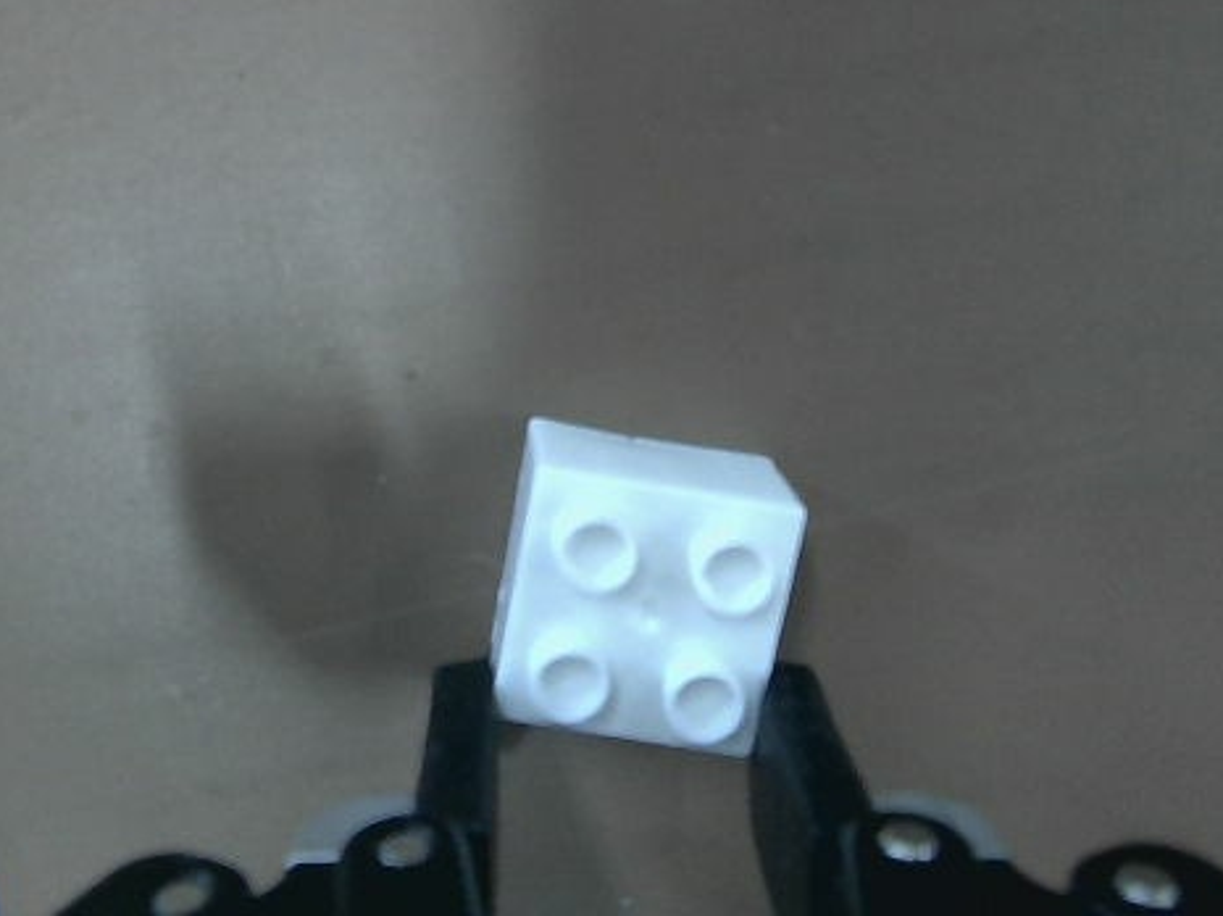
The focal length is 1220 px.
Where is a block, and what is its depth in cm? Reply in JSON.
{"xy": [653, 548], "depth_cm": 14.6}
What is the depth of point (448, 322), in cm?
16.1
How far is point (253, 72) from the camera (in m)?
0.154
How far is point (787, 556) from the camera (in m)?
0.146
